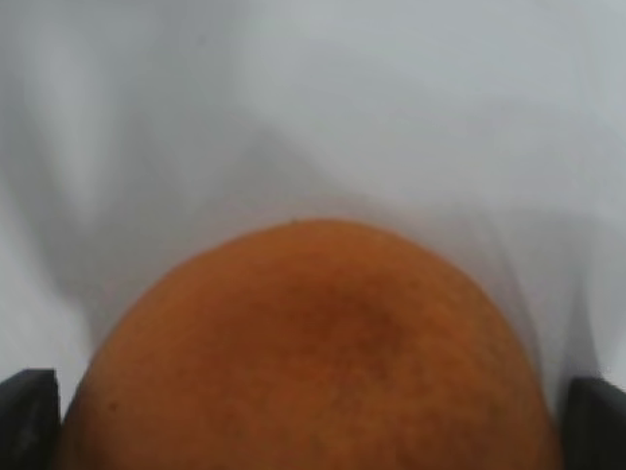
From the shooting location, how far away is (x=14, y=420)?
102 millimetres

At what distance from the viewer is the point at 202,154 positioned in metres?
0.130

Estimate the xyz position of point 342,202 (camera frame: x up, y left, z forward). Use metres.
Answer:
(0.006, -0.005, 0.127)

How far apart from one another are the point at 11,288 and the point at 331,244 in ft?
0.245

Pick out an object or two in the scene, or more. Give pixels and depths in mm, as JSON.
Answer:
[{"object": "orange", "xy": [310, 404], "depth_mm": 96}]

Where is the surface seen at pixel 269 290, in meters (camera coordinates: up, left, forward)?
(-0.009, 0.007, 0.108)

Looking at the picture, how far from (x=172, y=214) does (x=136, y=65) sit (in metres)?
0.029

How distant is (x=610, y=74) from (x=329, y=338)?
0.205ft

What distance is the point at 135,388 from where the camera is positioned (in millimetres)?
104

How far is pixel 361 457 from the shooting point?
0.091m

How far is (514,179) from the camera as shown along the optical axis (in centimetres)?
11.9

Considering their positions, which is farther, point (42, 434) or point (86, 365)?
point (86, 365)

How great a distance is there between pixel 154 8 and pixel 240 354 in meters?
0.066

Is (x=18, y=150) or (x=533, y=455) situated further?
(x=18, y=150)

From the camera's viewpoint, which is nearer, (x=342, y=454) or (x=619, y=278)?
(x=342, y=454)

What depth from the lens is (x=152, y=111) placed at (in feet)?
0.428

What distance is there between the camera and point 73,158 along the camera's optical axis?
136 millimetres

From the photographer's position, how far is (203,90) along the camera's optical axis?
0.418 feet
